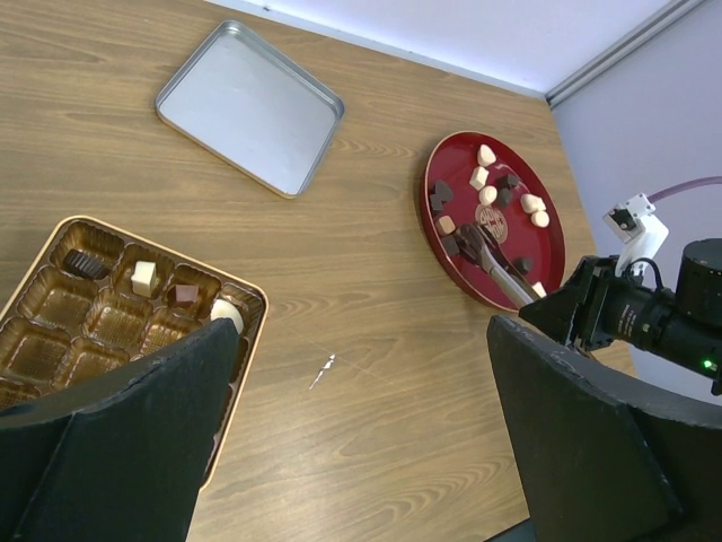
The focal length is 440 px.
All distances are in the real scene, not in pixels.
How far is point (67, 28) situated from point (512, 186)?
63.1cm

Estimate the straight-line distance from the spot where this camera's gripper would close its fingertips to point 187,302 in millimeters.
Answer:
287

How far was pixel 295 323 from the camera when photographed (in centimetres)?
48.0

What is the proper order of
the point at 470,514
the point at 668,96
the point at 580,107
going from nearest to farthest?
the point at 470,514
the point at 668,96
the point at 580,107

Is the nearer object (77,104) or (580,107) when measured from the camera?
(77,104)

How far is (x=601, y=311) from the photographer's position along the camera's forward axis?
441 millimetres

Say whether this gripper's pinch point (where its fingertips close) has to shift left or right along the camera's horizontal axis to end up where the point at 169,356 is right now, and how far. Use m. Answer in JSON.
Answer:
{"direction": "left", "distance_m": 0.044}

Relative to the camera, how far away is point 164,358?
0.10 meters

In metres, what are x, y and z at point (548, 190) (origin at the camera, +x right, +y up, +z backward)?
(0.346, 0.158, -0.826)

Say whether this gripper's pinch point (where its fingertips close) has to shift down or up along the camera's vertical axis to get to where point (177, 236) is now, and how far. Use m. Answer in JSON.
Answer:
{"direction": "up", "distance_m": 0.056}

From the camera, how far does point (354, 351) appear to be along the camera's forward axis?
50.8cm

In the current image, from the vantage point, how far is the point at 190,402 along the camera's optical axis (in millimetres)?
110

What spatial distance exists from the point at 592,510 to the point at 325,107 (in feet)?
1.93

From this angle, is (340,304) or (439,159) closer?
(340,304)

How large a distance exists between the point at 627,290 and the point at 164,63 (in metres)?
0.55

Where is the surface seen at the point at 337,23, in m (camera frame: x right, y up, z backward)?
(-0.041, 0.384, -0.670)

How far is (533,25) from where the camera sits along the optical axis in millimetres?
757

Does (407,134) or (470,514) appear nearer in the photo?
(470,514)

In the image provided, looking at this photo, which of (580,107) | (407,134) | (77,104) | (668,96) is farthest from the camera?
(580,107)

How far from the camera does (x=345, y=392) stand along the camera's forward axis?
0.49m

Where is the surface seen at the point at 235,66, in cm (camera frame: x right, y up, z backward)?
(-16.0, 25.8, -54.1)

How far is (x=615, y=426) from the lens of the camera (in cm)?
7.5

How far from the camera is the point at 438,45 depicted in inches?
29.90

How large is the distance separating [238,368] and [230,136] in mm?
274

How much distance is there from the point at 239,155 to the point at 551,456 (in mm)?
481

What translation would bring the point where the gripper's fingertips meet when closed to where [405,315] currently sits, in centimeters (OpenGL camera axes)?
(5.4, -3.4, -41.1)

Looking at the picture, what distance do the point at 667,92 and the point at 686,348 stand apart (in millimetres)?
631
